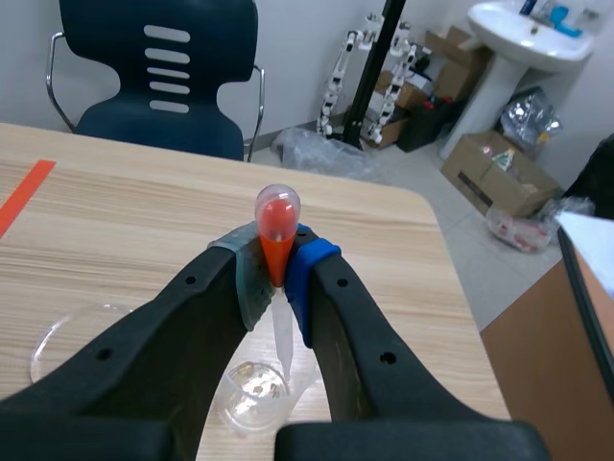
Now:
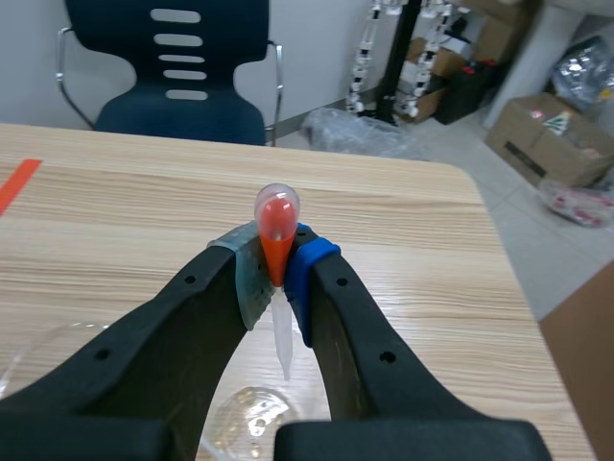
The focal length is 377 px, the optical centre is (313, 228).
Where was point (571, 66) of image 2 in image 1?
[516, 110]
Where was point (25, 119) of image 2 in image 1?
[1, 115]
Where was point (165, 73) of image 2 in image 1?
[151, 84]
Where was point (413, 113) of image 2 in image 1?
[378, 140]
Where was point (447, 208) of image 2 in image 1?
[408, 227]
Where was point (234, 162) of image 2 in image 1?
[229, 176]
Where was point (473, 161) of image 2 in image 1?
[429, 188]
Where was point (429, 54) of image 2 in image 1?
[394, 87]
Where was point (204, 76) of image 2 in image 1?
[188, 90]
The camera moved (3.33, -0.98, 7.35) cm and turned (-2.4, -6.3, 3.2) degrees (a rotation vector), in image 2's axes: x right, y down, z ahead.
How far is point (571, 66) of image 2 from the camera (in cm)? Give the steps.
In image 1: (516, 110)
Lens distortion: small
With the camera's turn undone = (516, 110) rotated by (2.4, 6.3, -3.2) degrees = (569, 70)
Parallax in y = 70 − 66 = 4 px, too small to triangulate
Depth by eye ≈ 171.8 cm
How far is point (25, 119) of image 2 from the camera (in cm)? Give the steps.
In image 1: (1, 115)
Lens distortion: small
With the camera's turn undone = (1, 115) rotated by (2.4, 6.3, -3.2) degrees = (56, 123)
Parallax in x = 56 − 25 = 31 px
Pixels from centre = 56 − 313 = -257 px
Depth = (focal length × move right − pixels from centre × move ahead) ÷ parallax = (377 × 3.33 − (-257) × 7.35) ÷ 31 = (1255.41 − (-1888.95)) ÷ 31 = 3144.36 ÷ 31 = 101.4 cm
